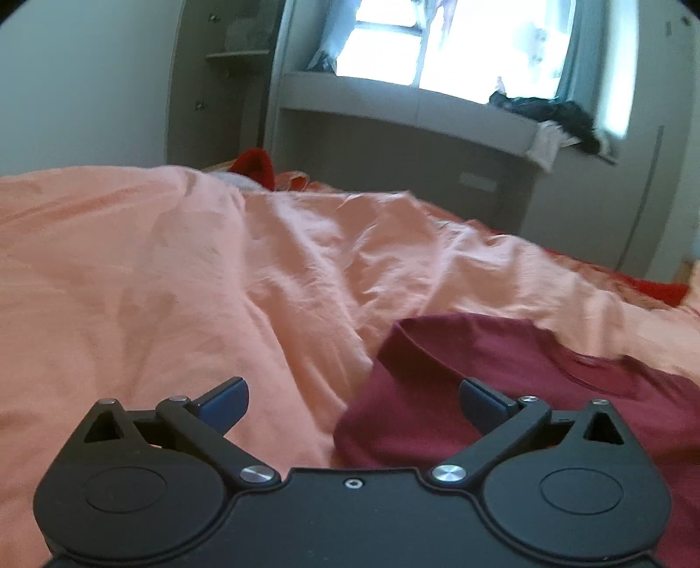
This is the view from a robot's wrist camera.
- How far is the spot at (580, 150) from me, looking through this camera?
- That's 49.2 in.
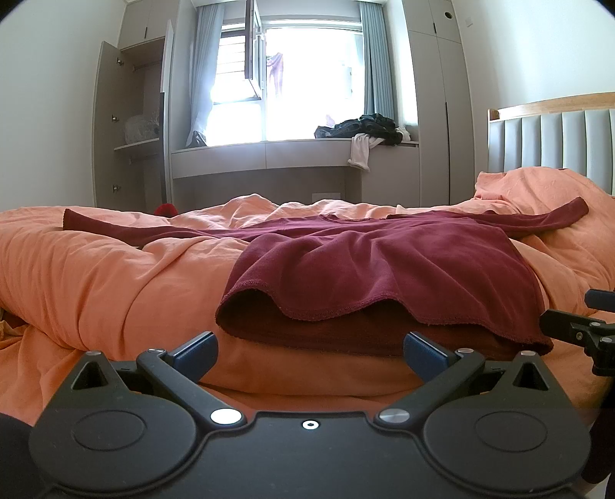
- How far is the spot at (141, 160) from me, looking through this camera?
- That's 84.5 in.
